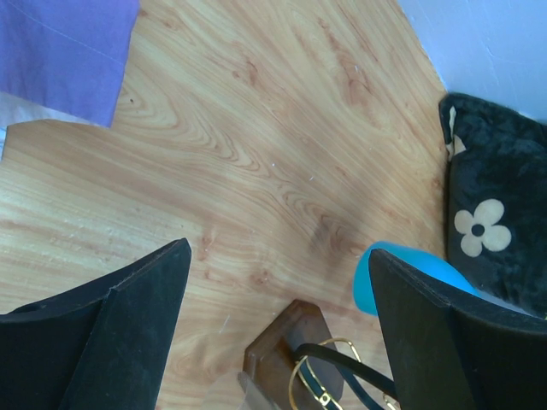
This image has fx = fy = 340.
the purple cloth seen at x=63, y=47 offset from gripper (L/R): left 13.9 centimeters
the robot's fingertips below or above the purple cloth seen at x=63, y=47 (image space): below
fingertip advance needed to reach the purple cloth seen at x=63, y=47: 12.8 centimeters
